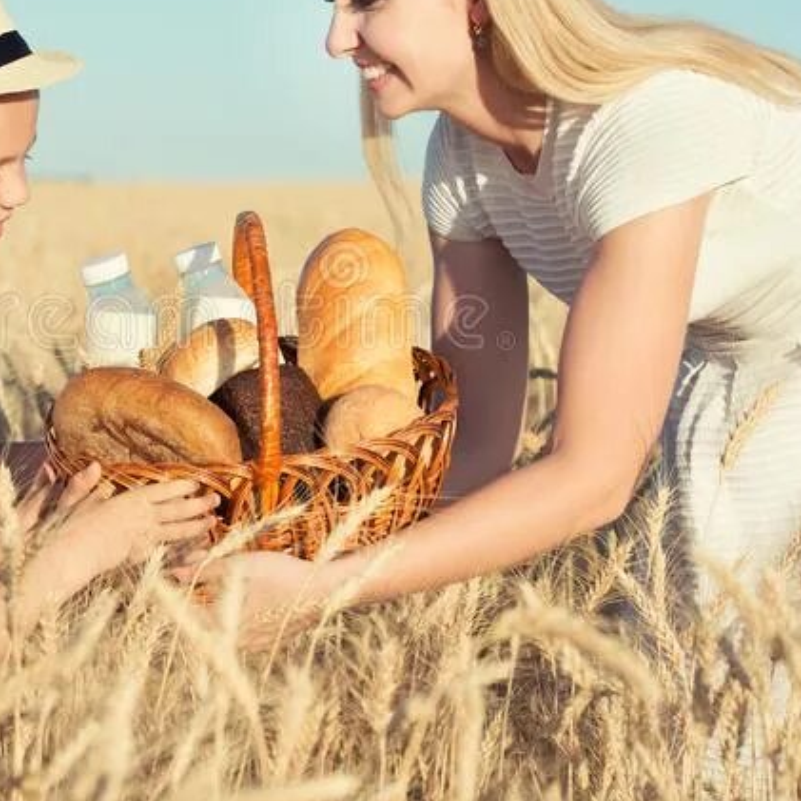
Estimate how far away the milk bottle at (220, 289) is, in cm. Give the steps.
Edge pixels: (203, 243), (217, 320)
True size ≈ 14.7 cm
Size in pixels = sqrt((217 - 203)^2 + (320 - 243)^2) = 78 px
Focal length ≈ 1420 px
Depth = focal length * true size / size in pixels = 1420 * 14.7 / 78 = 267.6 cm
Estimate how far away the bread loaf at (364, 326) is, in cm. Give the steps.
Edge pixels: (345, 228), (345, 393)
True size ≈ 28.5 cm
Size in pixels = 393 - 228 = 165 px
Depth = focal length * true size / size in pixels = 1420 * 28.5 / 165 = 245.3 cm
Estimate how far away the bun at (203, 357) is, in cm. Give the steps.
Edge pixels: (168, 378), (254, 322)
True size ≈ 17.3 cm
Size in pixels = sqrt((254 - 168)^2 + (378 - 322)^2) = 103 px
Depth = focal length * true size / size in pixels = 1420 * 17.3 / 103 = 238.5 cm
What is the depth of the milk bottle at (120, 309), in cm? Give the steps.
Edge pixels: (118, 253), (120, 367)
True size ≈ 20.8 cm
Size in pixels = sqrt((120 - 118)^2 + (367 - 253)^2) = 114 px
Depth = focal length * true size / size in pixels = 1420 * 20.8 / 114 = 259.1 cm
